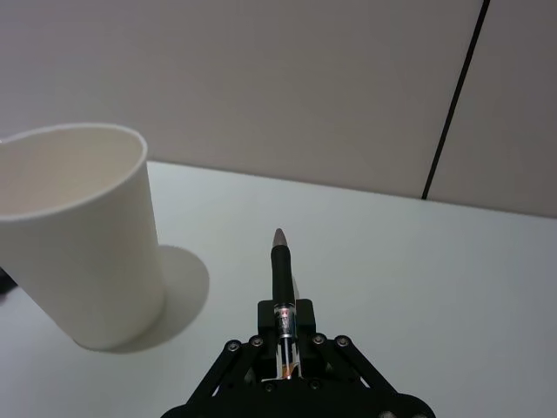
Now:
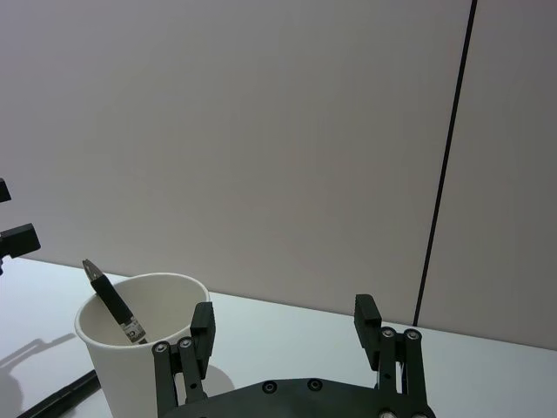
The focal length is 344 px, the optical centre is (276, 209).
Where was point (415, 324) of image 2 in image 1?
[425, 196]
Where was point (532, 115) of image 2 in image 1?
out of view
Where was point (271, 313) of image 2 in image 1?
[252, 186]
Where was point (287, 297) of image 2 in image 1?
[272, 167]
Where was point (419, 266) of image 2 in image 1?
[440, 119]
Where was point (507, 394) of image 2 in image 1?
[531, 269]
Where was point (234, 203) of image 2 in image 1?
[196, 41]
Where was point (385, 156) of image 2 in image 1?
out of view
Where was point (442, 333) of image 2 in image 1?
[458, 204]
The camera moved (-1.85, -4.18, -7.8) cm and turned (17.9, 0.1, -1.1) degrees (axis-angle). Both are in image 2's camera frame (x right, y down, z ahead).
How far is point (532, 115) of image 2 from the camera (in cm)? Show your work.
Same point in image 1: out of view, so can't triangulate
Depth ≈ 28.1 cm
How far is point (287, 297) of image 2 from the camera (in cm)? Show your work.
Same point in image 1: (272, 167)
Lens distortion: small
Corrected for the turn = (272, 167) rotated by (-17.9, -0.1, 1.1) degrees = (271, 275)
Shift in y = 275 - 297 = -22 px
Pixels from centre = 275 - 209 = 66 px
Depth = (focal length * move down - pixels from centre * move ahead) / shift = (344 * (-4.18) - 66 * (-7.8)) / (-22) = (-1437.92 - (-514.8)) / (-22) = -923.12 / (-22) = 42.0 cm
